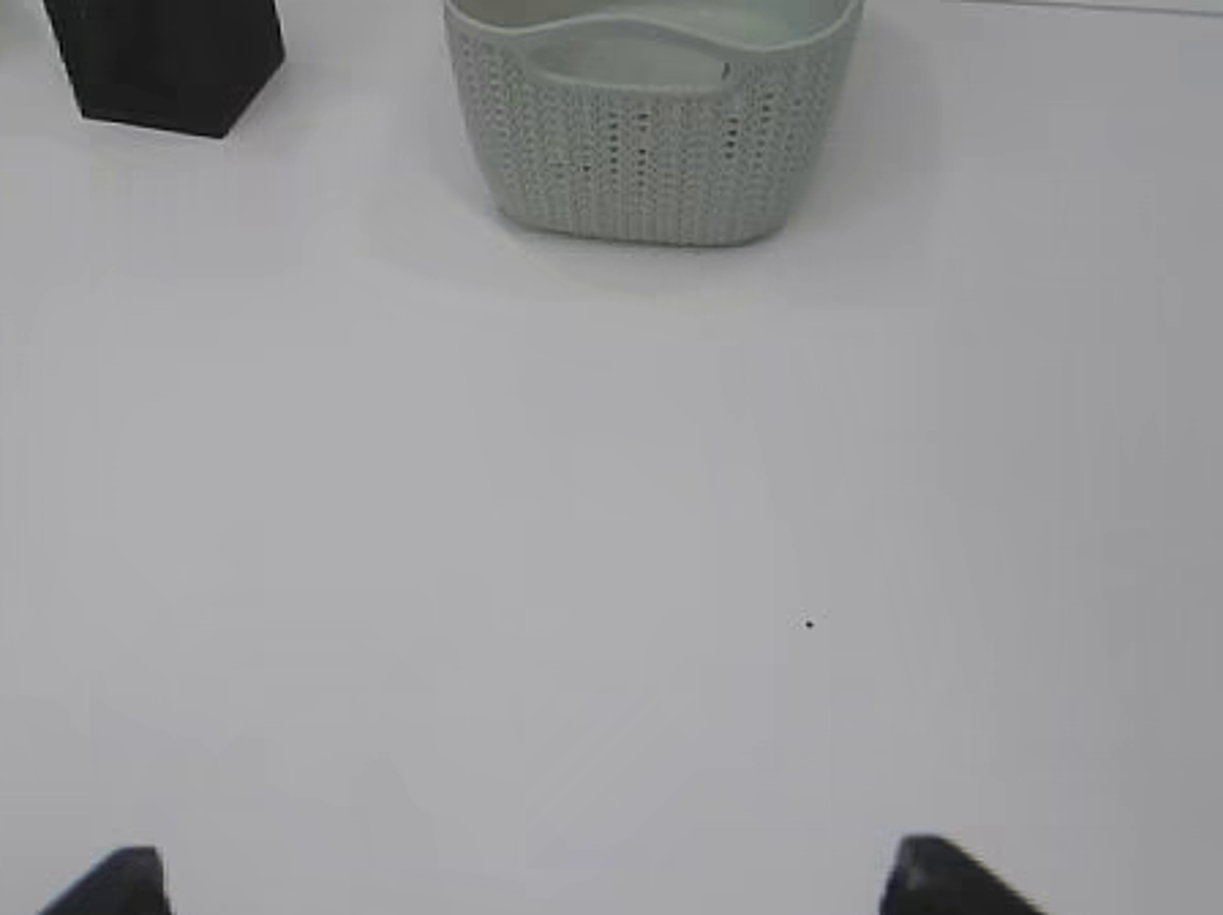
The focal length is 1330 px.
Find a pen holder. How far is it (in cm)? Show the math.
Position in the image: (164, 50)
Edge pixels: (66, 68), (276, 68)
Apparent size = 276 - 66 = 210 px
Actual size ≈ 8.9 cm
Distance = focal length × actual size / apparent size = 1330 × 8.9 / 210 = 56.4 cm
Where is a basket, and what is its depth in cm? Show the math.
Position in the image: (652, 107)
Edge pixels: (467, 122), (829, 122)
Apparent size = 829 - 467 = 362 px
Actual size ≈ 13.3 cm
Distance = focal length × actual size / apparent size = 1330 × 13.3 / 362 = 48.9 cm
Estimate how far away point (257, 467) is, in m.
0.456
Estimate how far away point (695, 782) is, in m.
0.372
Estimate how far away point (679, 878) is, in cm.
35.4
